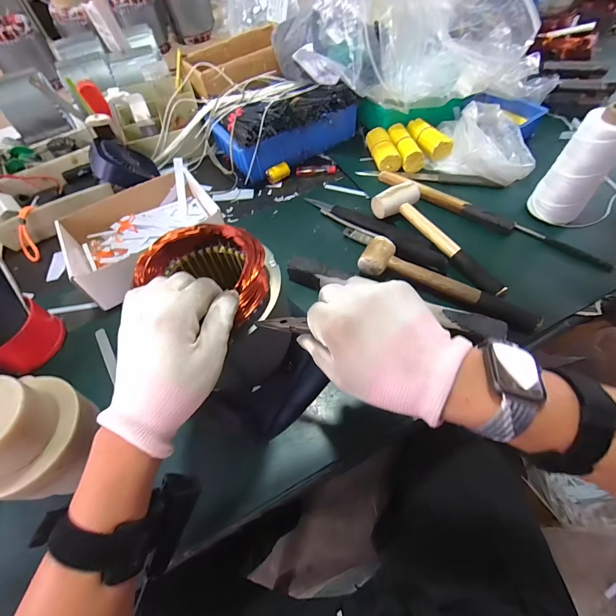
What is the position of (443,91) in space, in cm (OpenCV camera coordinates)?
(27.9, -44.5, 65.3)

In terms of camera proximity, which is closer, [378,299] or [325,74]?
[378,299]

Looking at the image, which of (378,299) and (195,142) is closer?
(378,299)

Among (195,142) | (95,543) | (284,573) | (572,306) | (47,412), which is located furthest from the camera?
(284,573)

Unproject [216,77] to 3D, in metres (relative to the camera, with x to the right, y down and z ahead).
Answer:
(-0.199, -0.502, 0.690)

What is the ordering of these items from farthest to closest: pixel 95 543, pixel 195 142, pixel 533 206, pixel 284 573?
pixel 284 573 > pixel 195 142 > pixel 533 206 > pixel 95 543

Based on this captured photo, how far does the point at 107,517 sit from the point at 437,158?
74.6 centimetres

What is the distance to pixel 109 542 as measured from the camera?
0.21 metres

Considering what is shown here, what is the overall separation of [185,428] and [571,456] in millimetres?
373

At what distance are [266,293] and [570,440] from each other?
0.26m

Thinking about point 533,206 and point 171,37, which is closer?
point 533,206

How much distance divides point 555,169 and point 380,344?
512 millimetres

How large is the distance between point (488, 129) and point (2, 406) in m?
0.86

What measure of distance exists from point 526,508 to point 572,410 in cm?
38.9

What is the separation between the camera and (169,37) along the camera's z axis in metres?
1.19

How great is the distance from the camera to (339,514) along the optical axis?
38.00 inches

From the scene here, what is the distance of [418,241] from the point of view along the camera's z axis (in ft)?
1.72

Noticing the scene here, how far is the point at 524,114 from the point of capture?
2.269 ft

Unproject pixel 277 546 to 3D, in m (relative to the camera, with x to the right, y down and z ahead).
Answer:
(-0.089, 0.701, 0.935)

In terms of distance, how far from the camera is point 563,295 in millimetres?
468

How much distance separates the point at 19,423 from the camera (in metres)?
0.28

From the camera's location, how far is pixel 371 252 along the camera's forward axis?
1.622ft

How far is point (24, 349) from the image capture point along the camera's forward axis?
457 millimetres
